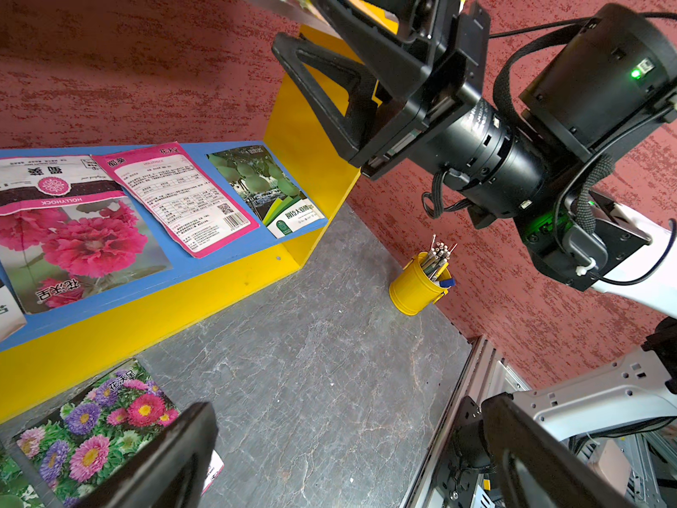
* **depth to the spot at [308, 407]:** 44.3cm.
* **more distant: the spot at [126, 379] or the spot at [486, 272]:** The spot at [486, 272].
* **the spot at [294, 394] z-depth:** 44.4cm.
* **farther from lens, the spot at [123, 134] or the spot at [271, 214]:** The spot at [123, 134].
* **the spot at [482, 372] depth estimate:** 67.7cm.
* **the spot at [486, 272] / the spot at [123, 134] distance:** 81.7cm.
